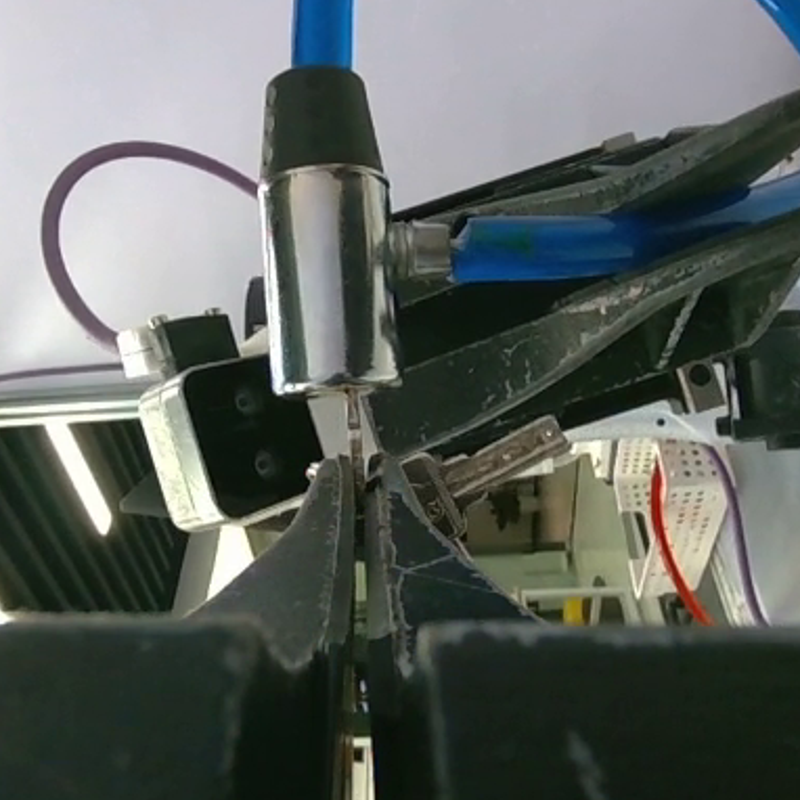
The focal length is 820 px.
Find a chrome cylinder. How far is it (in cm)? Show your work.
Location: (325, 212)
Endpoints: (322, 166), (336, 389)
Size in the image = sqrt((336 - 322)^2 + (389 - 166)^2) = 223 px
Real size ≈ 3.7 cm
Distance from the camera = focal length * real size / size in the image = 820 * 3.7 / 223 = 13.6 cm
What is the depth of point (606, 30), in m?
0.694
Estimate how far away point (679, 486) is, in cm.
93.7
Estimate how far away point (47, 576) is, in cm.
341.4
